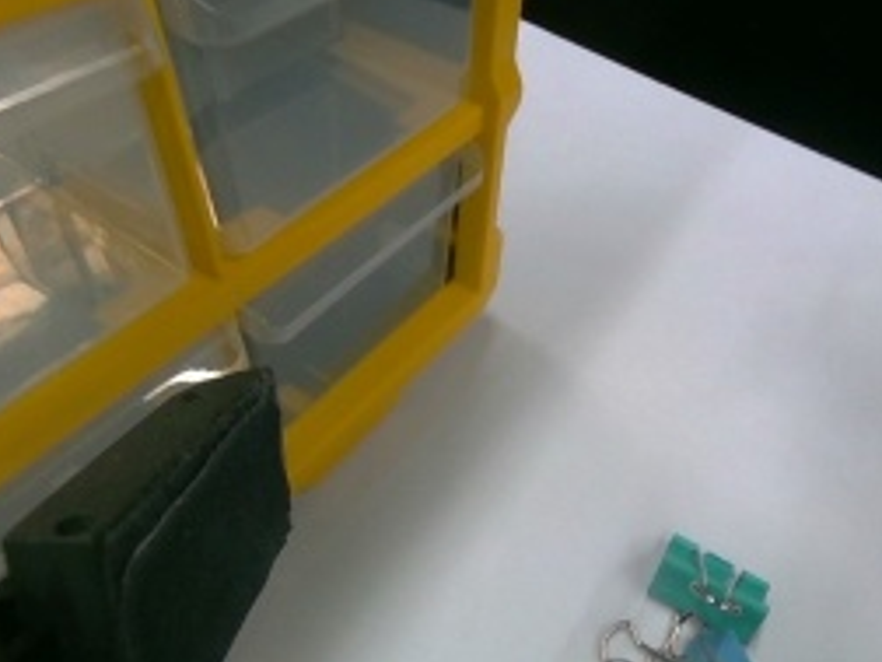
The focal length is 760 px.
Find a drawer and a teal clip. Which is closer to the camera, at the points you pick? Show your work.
Drawer: pixel (383, 15), depth ≈ 21.3 cm
Teal clip: pixel (698, 586), depth ≈ 28.3 cm
Compare the depths: 21.3 < 28.3
Closer: drawer
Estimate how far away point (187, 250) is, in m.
0.20
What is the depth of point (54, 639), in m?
0.06
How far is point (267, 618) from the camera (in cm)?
26.8
